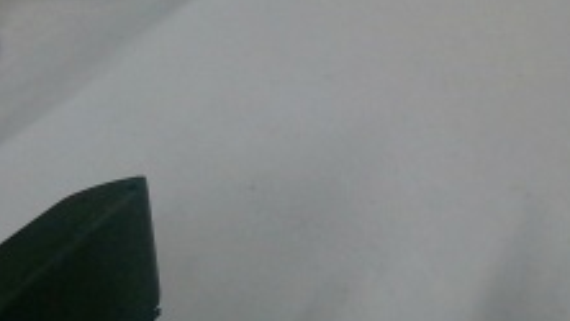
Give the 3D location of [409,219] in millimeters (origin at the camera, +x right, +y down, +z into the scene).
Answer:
(36, 17, 155)

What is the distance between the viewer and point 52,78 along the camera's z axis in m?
0.187

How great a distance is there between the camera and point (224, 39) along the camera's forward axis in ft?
0.658

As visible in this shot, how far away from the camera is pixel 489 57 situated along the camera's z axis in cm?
19.8

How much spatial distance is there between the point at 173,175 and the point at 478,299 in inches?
3.57

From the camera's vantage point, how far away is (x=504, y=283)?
0.142 metres

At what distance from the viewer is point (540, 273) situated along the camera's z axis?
0.473ft

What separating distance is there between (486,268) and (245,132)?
0.268 feet

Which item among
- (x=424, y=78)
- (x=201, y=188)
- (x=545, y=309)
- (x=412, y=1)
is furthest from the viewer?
(x=412, y=1)

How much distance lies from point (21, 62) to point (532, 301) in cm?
17.1

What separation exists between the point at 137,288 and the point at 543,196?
124mm

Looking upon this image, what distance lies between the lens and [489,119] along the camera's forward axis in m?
0.179

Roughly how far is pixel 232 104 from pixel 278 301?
0.069 m

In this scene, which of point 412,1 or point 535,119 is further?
point 412,1

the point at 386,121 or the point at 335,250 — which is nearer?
the point at 335,250

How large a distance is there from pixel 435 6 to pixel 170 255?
14.1cm

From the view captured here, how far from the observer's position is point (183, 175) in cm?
16.4

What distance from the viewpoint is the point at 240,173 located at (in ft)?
0.540

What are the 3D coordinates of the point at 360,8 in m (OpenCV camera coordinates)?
(0.030, -0.059, 0.213)

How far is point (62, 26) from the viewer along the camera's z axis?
20.3 cm

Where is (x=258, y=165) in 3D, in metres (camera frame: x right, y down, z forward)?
(-0.007, 0.001, 0.166)

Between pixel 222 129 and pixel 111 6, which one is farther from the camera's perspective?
pixel 111 6

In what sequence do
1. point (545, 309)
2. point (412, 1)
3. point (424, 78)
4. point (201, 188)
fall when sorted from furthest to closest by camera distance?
point (412, 1) > point (424, 78) > point (201, 188) > point (545, 309)
